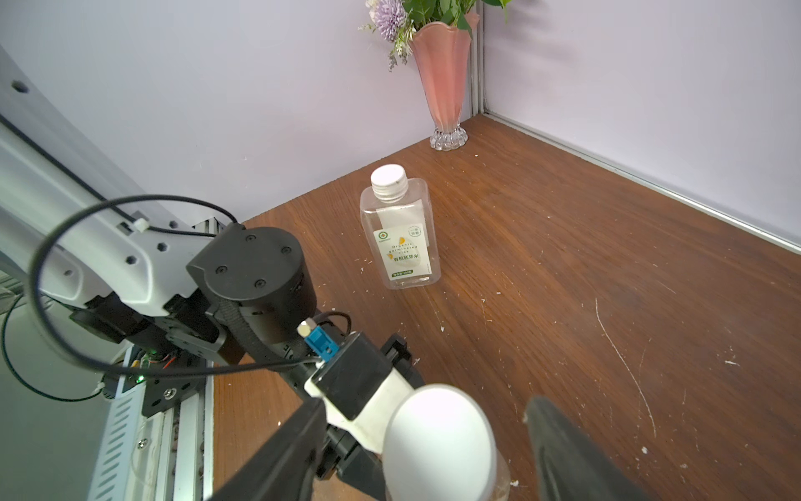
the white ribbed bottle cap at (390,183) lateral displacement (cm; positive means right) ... -2.8
